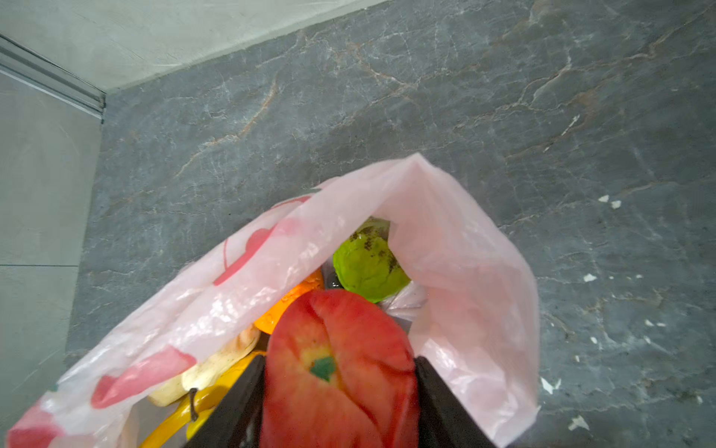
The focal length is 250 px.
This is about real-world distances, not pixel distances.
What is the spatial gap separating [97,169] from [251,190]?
31.8cm

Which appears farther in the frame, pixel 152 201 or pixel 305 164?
pixel 152 201

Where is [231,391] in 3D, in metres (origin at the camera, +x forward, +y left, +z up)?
(0.075, 0.033, -0.047)

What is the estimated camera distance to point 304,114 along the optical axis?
27.8cm

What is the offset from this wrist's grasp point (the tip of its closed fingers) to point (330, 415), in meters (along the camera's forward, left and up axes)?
(-0.023, 0.002, -0.001)

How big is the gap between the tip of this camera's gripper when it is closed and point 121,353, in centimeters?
12.0

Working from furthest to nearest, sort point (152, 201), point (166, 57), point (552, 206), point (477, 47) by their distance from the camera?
point (166, 57), point (152, 201), point (477, 47), point (552, 206)

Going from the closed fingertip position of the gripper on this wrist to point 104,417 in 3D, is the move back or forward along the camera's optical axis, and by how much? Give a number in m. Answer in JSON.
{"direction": "forward", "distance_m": 0.043}

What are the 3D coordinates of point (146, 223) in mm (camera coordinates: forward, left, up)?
(345, 269, 1)

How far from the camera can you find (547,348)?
0.178 m

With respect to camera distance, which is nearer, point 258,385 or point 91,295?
point 258,385

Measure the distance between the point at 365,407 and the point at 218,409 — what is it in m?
0.040

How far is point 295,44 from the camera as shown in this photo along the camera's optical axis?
0.977 ft

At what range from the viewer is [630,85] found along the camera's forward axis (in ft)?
0.600

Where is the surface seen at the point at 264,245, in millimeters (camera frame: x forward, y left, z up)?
(99, 31, -8)

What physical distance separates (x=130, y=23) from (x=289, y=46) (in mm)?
222

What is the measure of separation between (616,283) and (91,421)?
1.086ft

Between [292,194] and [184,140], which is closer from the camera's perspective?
[292,194]

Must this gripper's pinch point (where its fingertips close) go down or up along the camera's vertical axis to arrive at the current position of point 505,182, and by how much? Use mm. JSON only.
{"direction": "up", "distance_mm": 82}

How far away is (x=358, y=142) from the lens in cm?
25.1

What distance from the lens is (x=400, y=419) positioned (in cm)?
7.2

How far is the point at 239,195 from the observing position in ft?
0.965

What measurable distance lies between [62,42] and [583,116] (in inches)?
24.92

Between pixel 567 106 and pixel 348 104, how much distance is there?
183 millimetres

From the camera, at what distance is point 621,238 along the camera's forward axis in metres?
0.172

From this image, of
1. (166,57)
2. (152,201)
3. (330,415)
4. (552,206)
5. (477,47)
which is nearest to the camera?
(330,415)

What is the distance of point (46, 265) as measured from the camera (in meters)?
0.414
